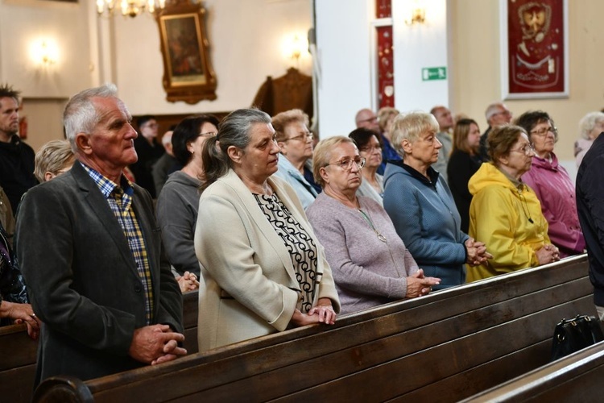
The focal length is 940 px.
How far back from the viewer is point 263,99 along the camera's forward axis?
550 inches

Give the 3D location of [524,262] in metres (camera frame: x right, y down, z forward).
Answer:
(1.06, 0.29, 4.46)

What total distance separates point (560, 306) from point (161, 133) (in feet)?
40.0

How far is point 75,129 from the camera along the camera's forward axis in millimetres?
2551

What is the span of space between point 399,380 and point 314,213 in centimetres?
86

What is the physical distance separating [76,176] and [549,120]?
368 centimetres

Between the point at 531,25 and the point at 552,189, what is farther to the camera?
the point at 531,25

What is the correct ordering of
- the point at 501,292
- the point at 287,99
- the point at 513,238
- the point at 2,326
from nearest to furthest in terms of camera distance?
the point at 2,326
the point at 501,292
the point at 513,238
the point at 287,99

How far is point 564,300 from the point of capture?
4305 mm

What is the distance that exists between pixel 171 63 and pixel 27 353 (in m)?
13.0

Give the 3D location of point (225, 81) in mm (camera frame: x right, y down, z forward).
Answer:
(-1259, -1971, 15352)

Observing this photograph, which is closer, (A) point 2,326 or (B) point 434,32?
(A) point 2,326

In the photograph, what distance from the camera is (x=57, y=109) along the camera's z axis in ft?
50.9

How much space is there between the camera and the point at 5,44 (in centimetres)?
1428

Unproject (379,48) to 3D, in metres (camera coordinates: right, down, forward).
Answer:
(0.81, -1.59, 9.79)

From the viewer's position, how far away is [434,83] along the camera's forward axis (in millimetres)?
9406

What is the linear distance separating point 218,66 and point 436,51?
21.7ft

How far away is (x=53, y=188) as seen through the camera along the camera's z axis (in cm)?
245

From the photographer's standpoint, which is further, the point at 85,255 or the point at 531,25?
the point at 531,25

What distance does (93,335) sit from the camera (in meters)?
2.39

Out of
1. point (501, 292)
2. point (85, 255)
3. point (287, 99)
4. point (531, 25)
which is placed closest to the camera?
point (85, 255)

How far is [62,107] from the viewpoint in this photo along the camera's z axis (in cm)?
1550

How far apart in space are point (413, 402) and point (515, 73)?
676 cm
